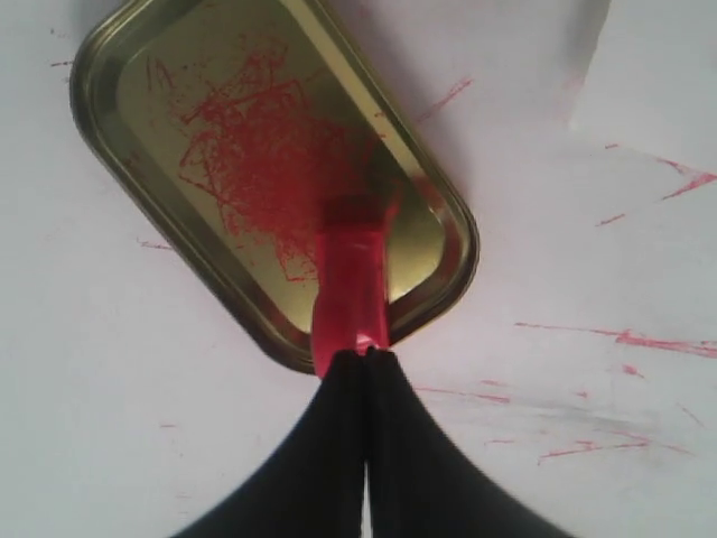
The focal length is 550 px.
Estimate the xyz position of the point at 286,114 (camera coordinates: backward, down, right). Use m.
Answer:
(-0.179, -0.042, -0.023)

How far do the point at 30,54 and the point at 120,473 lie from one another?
161 millimetres

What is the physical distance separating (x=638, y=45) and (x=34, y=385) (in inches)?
9.61

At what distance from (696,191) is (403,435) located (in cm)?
14.7

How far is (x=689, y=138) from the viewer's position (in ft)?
0.573

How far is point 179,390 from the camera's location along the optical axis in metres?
0.212

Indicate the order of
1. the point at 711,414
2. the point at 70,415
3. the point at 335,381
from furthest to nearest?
the point at 70,415 → the point at 711,414 → the point at 335,381

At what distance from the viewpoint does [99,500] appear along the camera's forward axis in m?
0.229

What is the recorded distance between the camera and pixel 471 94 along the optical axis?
0.176 m

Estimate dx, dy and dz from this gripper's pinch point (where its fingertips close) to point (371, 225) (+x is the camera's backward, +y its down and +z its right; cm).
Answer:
(-6.4, -3.8, 0.3)

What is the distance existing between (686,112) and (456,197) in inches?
2.93

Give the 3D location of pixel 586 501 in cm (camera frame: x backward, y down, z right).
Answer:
(-21.2, 9.8, 8.7)

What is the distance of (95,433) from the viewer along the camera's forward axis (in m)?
0.220

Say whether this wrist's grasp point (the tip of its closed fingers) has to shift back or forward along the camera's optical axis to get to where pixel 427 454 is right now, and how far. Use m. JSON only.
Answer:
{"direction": "back", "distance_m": 0.042}

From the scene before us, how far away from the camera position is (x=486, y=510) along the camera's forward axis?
64 millimetres

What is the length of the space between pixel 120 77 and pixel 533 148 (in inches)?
5.29

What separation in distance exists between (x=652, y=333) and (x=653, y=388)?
0.021 meters

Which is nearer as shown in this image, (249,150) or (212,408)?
(249,150)

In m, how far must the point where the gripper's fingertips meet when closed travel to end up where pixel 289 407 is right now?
0.100

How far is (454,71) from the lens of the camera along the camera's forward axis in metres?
0.174

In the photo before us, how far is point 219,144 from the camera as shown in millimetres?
183

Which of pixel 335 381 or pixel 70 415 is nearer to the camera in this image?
pixel 335 381

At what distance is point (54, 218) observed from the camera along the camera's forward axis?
19.6 cm

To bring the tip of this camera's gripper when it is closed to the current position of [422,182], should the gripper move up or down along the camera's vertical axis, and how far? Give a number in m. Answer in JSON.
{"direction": "up", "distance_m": 0.052}

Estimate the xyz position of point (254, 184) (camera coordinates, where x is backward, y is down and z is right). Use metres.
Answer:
(-0.186, -0.020, -0.034)

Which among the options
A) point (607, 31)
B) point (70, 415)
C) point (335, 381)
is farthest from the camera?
point (70, 415)
